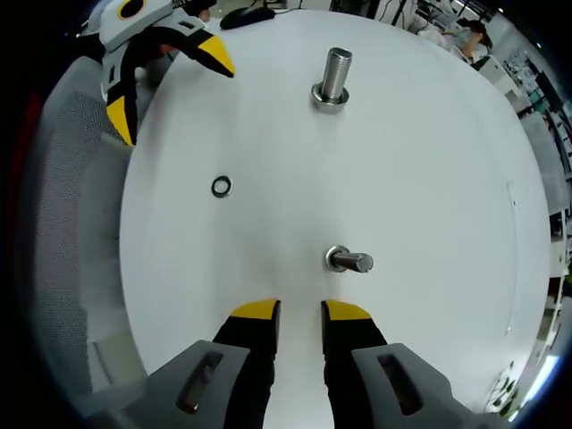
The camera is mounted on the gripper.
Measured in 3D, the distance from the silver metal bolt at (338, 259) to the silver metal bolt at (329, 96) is 13.9 cm.
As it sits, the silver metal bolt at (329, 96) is 6.3 cm tall.
